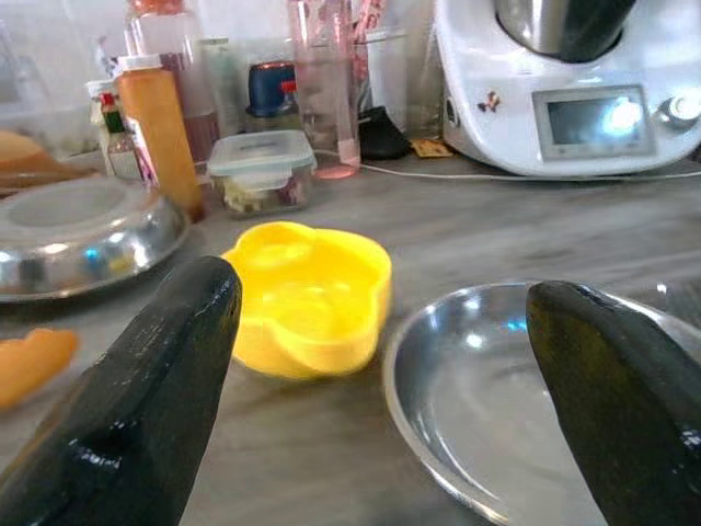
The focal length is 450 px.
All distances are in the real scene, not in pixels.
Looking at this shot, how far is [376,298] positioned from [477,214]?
25.2cm

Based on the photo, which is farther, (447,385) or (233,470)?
(447,385)

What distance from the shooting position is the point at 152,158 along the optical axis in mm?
432

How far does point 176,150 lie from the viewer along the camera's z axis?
17.35 inches

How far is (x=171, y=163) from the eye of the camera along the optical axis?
440 millimetres

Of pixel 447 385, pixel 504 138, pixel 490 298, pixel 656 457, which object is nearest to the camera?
pixel 656 457

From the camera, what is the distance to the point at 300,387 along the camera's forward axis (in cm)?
24.3

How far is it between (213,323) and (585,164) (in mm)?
487

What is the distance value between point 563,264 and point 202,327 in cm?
32.6

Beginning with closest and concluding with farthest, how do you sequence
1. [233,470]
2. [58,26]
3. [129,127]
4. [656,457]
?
[656,457] < [233,470] < [129,127] < [58,26]

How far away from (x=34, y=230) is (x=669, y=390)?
39.7 cm

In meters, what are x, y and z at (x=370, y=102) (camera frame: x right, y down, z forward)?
(0.025, -0.226, 0.636)

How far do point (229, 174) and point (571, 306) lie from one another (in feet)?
1.32

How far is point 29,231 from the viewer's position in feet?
1.09

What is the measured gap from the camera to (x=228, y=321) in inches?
3.65

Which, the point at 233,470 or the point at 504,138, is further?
the point at 504,138

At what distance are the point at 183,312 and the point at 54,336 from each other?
0.759 ft

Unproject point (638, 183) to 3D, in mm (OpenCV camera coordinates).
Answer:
(312, -84, 484)

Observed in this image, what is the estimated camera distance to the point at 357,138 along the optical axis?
1.925 feet

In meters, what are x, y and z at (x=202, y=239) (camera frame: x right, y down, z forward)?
(-0.147, -0.021, 0.434)

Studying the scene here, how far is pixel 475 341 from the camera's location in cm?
24.5

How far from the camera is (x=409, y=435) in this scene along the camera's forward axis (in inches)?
6.99

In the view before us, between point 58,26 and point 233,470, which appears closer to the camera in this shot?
point 233,470
